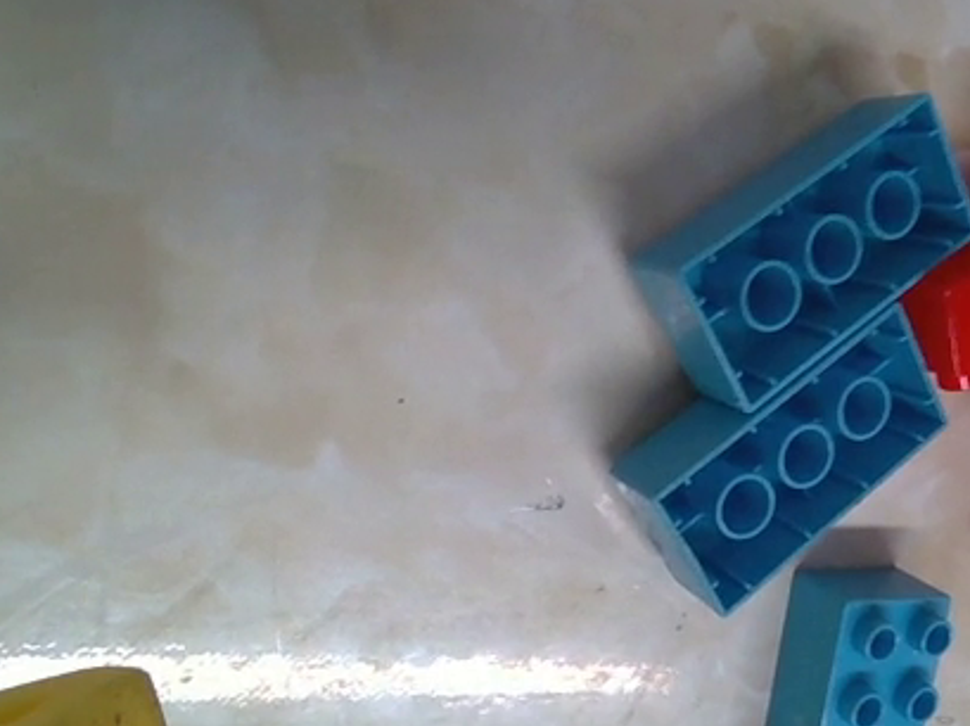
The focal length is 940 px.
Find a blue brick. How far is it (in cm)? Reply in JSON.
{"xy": [819, 243], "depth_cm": 18.1}
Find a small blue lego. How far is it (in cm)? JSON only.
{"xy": [736, 492], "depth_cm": 18.4}
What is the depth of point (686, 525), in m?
0.18
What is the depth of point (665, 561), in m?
0.19
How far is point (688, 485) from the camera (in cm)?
18.3
